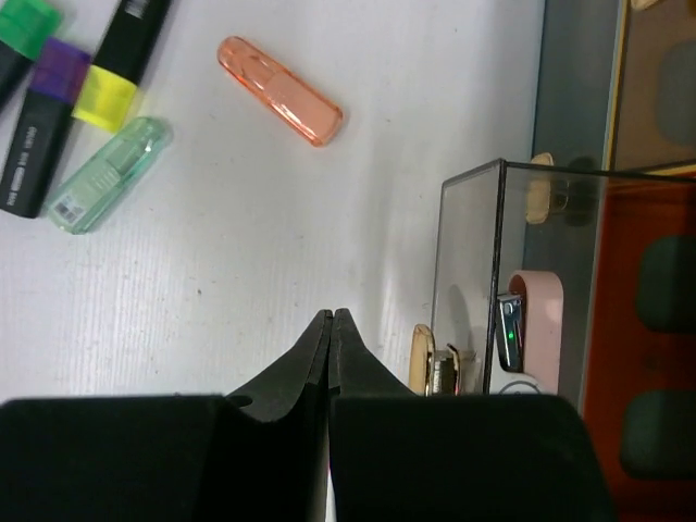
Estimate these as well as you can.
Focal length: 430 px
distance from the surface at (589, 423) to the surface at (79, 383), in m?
0.300 meters.
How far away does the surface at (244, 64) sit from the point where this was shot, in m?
0.256 meters.
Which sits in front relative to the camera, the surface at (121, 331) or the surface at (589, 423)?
The surface at (589, 423).
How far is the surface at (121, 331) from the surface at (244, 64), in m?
0.183 meters.
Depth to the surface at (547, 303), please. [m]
0.180 meters.
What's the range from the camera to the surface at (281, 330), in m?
0.282 meters.
